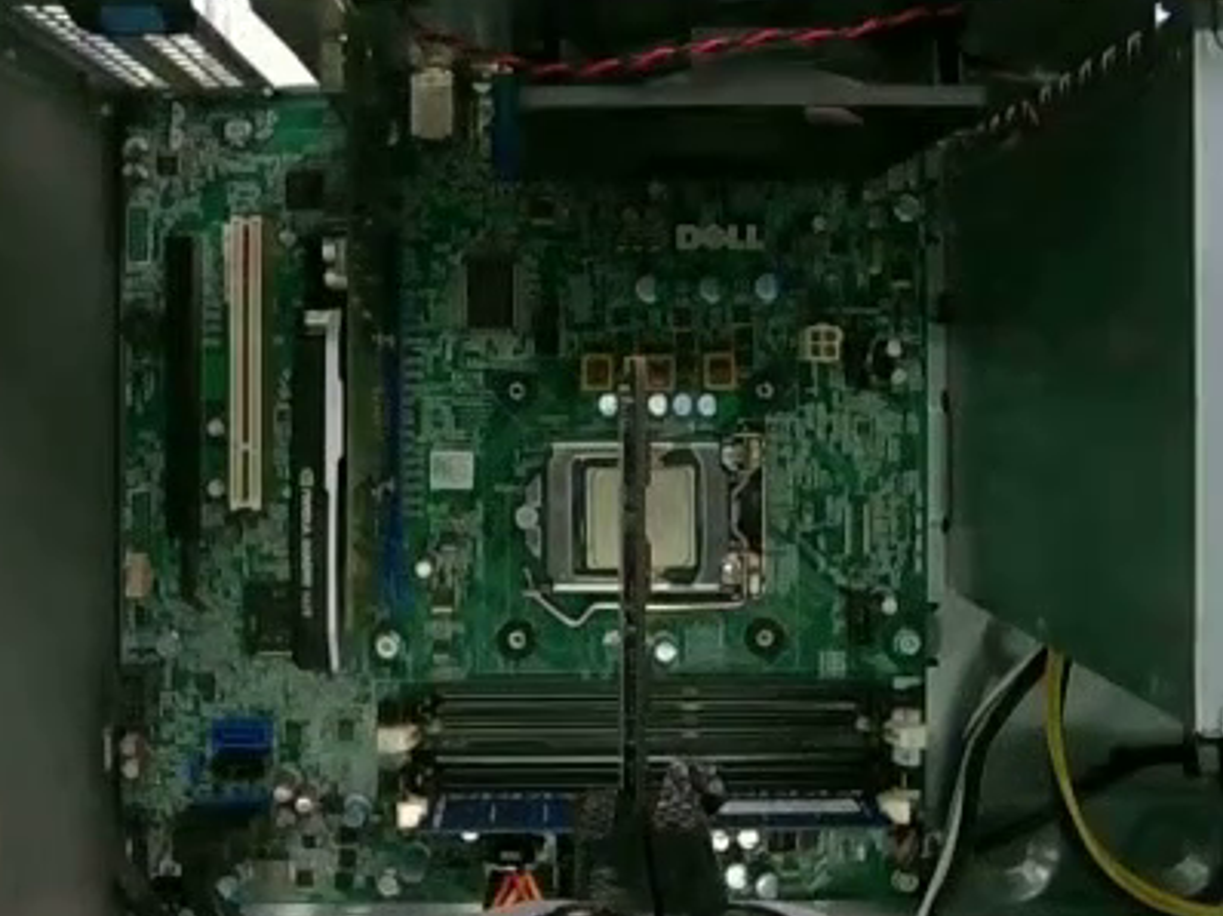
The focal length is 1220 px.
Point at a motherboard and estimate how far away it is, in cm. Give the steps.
Location: (388, 324)
Endpoints: (124, 485), (926, 485)
Apparent span = 926 - 124 = 802 px
True span: about 24.3 cm
Distance from the camera = focal length * true span / apparent span = 1220 * 24.3 / 802 = 37.0 cm
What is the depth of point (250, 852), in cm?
36.3
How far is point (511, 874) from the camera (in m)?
0.35
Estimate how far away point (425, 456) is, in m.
0.37
